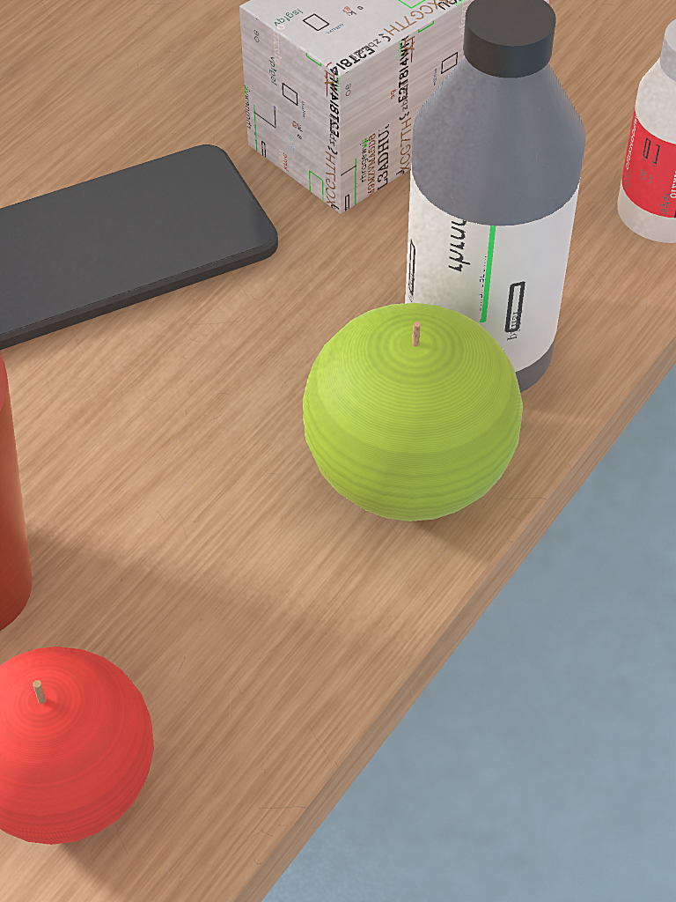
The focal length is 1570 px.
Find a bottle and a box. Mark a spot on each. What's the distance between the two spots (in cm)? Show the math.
Bottle: pixel (497, 184), depth ≈ 53.8 cm
Box: pixel (344, 85), depth ≈ 63.9 cm
Offset across the image ≈ 7.7 cm
Depth offset = 63.9 − 53.8 = 10.1 cm
Total distance = √(offset across the image² + depth offset²) = √(7.7² + 10.1²) = 12.7 cm
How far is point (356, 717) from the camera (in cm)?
54.1
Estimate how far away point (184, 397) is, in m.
0.629
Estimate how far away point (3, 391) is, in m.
0.486
